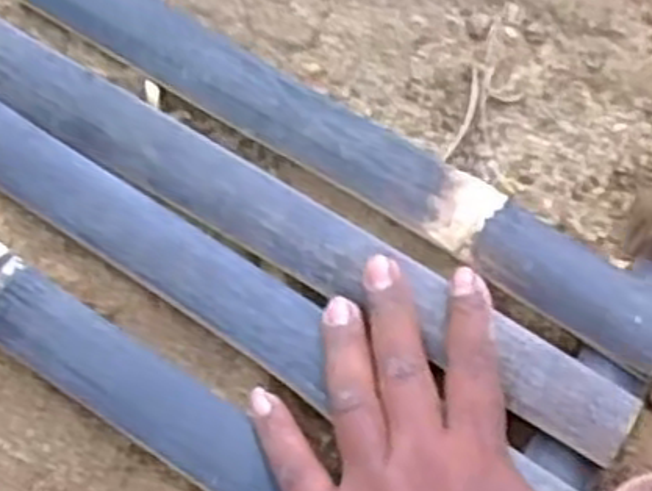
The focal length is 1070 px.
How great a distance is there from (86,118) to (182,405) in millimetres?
143

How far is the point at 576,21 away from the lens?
522mm

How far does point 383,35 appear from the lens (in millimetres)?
522

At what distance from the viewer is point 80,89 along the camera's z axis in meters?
0.50

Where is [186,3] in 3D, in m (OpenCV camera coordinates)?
(-0.068, -0.118, 0.526)

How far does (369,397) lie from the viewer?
0.43m

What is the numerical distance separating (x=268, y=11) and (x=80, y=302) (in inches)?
6.62

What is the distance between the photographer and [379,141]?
1.587ft

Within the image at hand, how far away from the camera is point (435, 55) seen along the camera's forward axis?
51.6 centimetres

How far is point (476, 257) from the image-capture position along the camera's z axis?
18.39 inches

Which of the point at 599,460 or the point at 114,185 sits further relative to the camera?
the point at 114,185

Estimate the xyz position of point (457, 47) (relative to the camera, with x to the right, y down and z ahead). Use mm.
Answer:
(64, -96, 517)

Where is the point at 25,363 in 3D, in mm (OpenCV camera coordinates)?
(-129, 51, 462)

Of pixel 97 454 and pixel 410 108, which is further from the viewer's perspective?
pixel 410 108

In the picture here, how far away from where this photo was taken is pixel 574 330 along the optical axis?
460mm

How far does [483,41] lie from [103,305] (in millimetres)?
220

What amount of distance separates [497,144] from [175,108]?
0.15 m

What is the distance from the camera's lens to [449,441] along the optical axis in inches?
16.49

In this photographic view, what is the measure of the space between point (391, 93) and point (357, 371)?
146 millimetres

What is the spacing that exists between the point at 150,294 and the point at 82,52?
127mm
